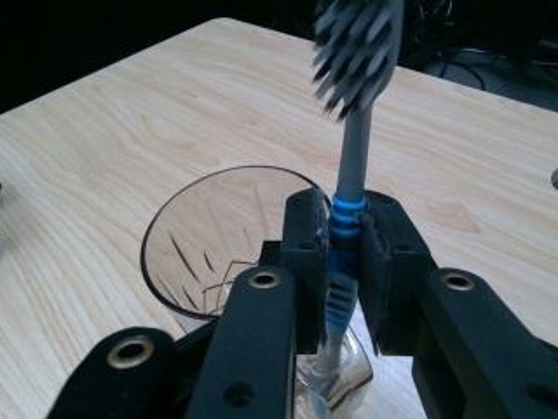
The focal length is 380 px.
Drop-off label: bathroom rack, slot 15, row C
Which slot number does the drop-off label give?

The label gives slot 15.

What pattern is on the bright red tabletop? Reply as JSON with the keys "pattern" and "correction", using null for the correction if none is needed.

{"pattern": "wood grain", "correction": "The tabletop is light beige, not bright red."}

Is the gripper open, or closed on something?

Closed on something

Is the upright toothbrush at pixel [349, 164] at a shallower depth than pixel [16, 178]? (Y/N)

Y

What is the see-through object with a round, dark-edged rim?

A drinking glass

